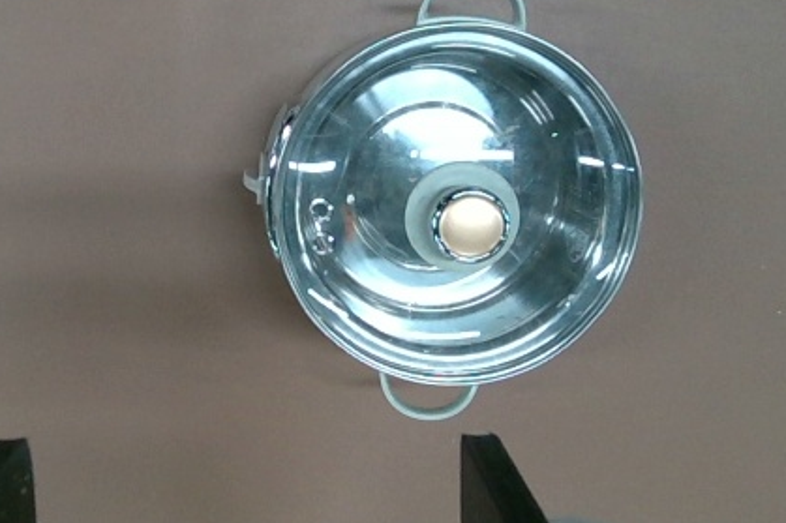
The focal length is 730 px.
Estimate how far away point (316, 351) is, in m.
0.62
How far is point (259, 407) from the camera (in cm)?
63.2
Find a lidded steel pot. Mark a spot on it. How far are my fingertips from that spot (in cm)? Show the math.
Where the fingertips would meet: at (247, 448), depth ≈ 16.4 cm
Lidded steel pot: at (454, 224), depth ≈ 42.7 cm
Ahead = object depth - fingertip depth = 42.7 - 16.4 = 26.3 cm
Right of the fingertips ≈ 10.5 cm
Down from the fingertips ≈ -3.7 cm
Total distance = √(ahead² + right² + down²) = √(26.3² + 10.5² + (-3.7)²) = 28.6 cm
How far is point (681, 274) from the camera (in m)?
0.60
